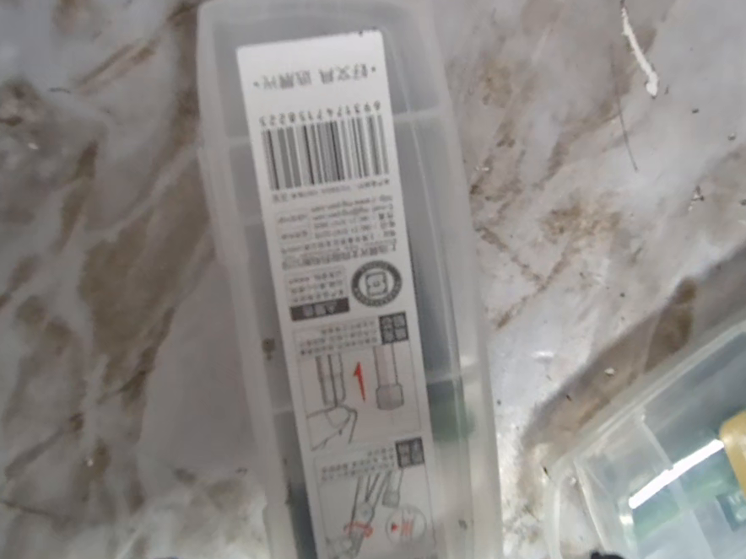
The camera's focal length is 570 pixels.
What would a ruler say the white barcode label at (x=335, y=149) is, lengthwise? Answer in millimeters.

22

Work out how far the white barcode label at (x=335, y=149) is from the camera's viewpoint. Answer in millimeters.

107

